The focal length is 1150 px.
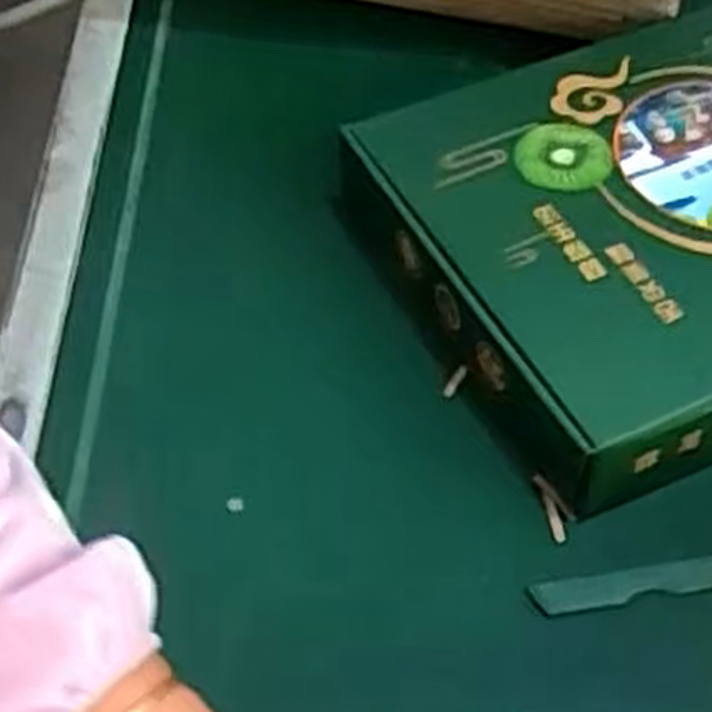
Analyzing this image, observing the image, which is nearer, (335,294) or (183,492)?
(183,492)

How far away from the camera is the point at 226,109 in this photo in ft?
3.066

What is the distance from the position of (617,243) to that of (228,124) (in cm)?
34.3

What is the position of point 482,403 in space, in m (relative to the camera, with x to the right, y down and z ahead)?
(0.081, 0.031, 0.732)

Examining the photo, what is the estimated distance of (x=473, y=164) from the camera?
77.7cm

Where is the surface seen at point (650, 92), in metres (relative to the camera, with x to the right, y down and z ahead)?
(0.204, -0.179, 0.810)

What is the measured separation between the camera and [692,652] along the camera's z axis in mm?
631

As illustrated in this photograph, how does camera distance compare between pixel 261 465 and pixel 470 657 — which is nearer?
pixel 470 657

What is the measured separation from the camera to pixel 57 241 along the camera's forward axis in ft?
2.710

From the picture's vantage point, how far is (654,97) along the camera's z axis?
31.83 inches

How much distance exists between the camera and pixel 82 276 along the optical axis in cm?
81.7

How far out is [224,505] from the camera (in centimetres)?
70.5

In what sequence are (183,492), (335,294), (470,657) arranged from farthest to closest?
(335,294) → (183,492) → (470,657)

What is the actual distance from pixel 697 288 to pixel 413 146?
209 millimetres

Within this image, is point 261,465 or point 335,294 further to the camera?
point 335,294

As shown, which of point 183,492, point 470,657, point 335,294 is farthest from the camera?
point 335,294

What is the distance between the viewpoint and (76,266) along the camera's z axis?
32.23 inches

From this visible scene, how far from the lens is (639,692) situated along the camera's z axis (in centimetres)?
61.7

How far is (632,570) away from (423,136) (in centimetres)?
32.1

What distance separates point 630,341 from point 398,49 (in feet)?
1.303

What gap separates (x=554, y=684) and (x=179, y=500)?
0.835 ft

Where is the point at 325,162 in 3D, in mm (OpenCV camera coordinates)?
(-21, -134, 845)

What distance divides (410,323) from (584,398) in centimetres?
16.0
